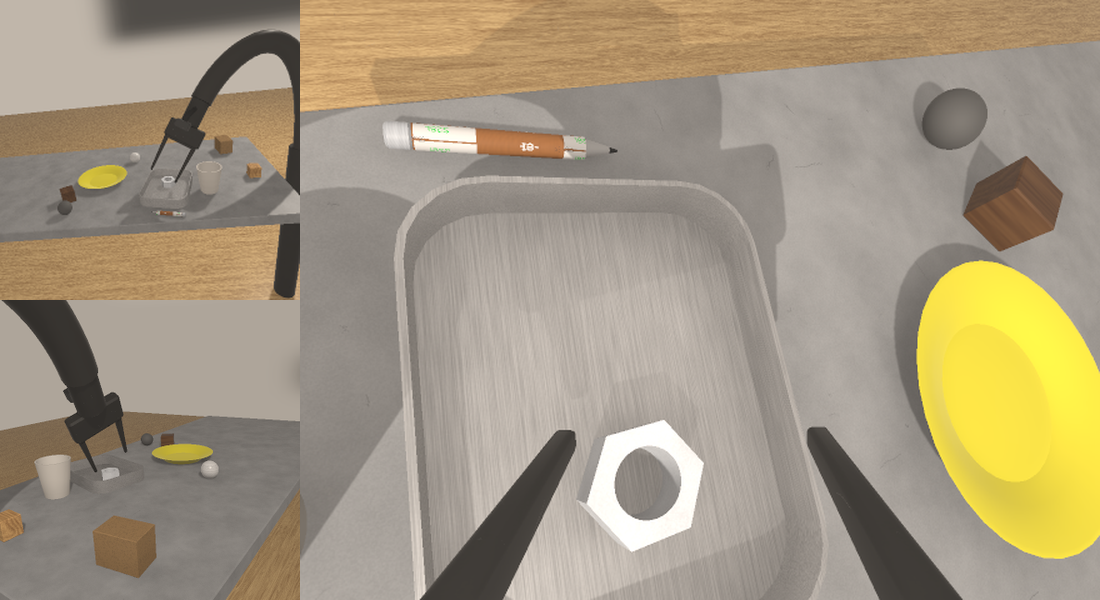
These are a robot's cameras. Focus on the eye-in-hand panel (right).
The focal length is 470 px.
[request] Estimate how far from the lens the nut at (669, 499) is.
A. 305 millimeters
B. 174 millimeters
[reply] B
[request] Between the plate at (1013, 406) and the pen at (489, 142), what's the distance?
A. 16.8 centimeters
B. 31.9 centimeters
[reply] B
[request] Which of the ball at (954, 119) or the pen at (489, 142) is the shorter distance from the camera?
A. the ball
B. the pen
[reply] B
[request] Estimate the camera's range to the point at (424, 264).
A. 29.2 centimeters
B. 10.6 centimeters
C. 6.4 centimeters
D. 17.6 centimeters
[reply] D
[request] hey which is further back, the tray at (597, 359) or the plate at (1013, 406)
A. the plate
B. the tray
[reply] A
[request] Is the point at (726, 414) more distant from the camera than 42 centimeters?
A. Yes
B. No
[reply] B
